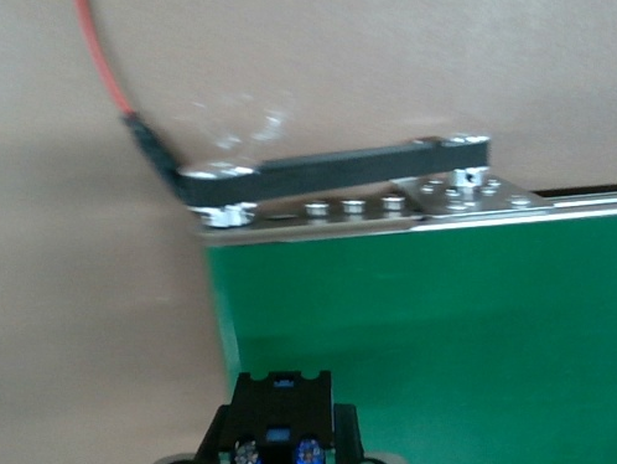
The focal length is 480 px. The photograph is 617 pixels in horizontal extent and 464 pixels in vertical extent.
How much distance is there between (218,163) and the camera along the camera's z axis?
236 mm

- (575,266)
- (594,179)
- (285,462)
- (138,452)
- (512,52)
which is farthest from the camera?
(138,452)

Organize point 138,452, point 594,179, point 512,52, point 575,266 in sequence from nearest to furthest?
point 575,266, point 512,52, point 594,179, point 138,452

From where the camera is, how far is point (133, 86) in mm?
223

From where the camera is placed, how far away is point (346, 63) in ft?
0.73

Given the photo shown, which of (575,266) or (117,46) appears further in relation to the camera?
(117,46)

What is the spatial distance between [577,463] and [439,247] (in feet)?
0.42

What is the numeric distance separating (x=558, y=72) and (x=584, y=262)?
0.327 ft

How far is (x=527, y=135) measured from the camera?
0.24 meters

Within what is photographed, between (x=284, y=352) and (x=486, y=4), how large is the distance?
0.586ft

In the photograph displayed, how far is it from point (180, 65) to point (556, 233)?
176 millimetres

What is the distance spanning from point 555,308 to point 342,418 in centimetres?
10.3

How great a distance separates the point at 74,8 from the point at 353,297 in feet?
0.57

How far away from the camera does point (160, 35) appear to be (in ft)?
0.71

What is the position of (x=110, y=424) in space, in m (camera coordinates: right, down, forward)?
(-0.116, 0.114, 0.279)

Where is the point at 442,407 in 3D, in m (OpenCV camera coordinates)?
(0.057, 0.075, 0.200)

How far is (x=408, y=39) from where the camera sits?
22.2 centimetres

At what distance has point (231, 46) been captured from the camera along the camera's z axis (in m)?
0.22

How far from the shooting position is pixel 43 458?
284mm

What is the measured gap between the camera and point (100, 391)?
0.27 meters

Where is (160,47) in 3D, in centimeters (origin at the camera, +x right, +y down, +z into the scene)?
(-6.6, -8.2, 21.9)

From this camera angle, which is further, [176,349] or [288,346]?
[176,349]

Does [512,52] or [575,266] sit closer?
[575,266]
